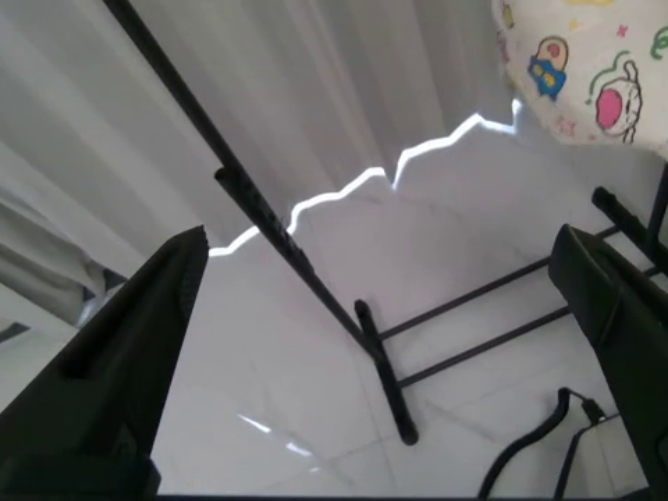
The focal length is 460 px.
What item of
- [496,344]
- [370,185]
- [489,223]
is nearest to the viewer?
[496,344]

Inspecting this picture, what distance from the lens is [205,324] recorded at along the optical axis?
4.799ft

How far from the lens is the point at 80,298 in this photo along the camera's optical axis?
1.657 m

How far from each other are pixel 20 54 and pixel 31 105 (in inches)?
4.89

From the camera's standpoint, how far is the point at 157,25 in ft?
3.449

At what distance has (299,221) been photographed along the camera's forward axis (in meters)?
1.567

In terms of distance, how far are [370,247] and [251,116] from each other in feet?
1.720

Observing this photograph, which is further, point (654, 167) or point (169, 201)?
point (169, 201)

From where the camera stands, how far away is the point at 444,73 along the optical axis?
135.5 centimetres

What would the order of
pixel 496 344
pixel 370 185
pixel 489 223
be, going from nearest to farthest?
pixel 496 344 < pixel 489 223 < pixel 370 185

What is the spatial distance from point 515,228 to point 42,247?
4.741 ft

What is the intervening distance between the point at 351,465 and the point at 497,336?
0.472 metres

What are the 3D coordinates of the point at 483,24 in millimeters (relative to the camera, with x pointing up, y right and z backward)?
(626, 414, -1238)

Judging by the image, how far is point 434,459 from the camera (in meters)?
1.006

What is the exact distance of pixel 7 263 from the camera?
4.637 ft

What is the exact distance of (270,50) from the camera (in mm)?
1172

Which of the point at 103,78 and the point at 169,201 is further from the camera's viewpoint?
the point at 169,201

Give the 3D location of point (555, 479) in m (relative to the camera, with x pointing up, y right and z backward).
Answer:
(-0.465, 0.451, -0.897)

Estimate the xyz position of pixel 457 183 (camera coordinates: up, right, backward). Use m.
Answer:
(0.212, 0.390, -1.426)

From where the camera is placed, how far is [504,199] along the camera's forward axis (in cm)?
132.6

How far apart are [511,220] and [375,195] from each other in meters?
0.450

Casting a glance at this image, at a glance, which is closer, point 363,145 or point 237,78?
point 237,78

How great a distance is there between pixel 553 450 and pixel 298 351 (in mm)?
681
